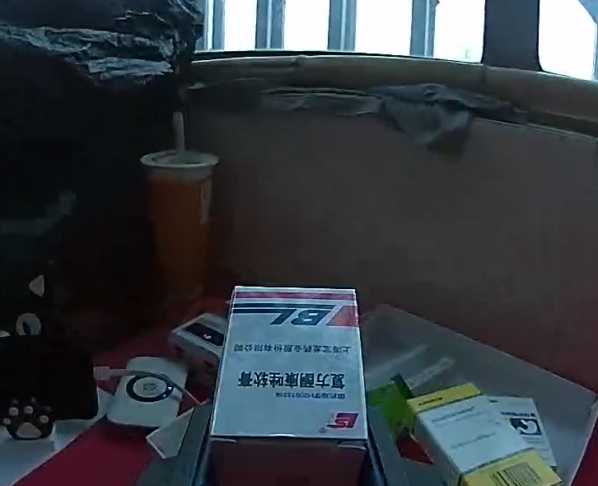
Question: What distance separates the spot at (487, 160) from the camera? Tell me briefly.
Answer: Depth: 0.482 meters.

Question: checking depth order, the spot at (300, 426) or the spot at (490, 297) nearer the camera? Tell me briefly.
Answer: The spot at (300, 426), by the look of it.

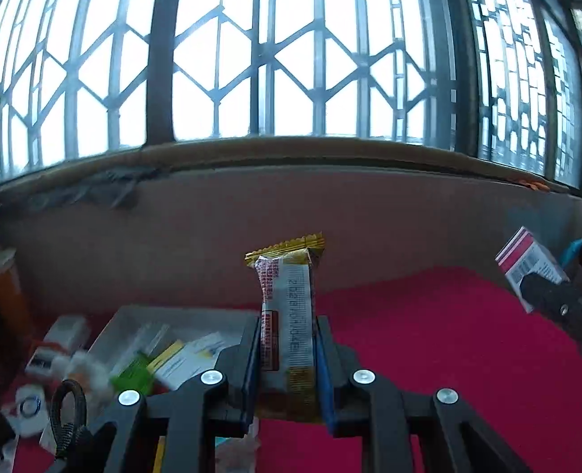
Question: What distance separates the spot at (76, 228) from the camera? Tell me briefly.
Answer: Depth: 0.385 meters.

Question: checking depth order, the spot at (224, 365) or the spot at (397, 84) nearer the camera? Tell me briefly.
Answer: The spot at (224, 365), by the look of it.

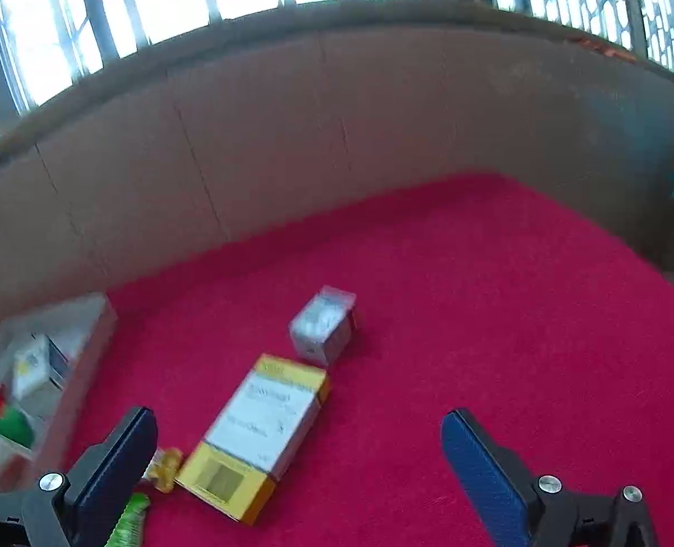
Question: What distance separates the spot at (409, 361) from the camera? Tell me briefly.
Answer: Depth: 0.254 meters.

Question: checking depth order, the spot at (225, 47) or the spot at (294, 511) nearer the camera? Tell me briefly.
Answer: The spot at (294, 511), by the look of it.

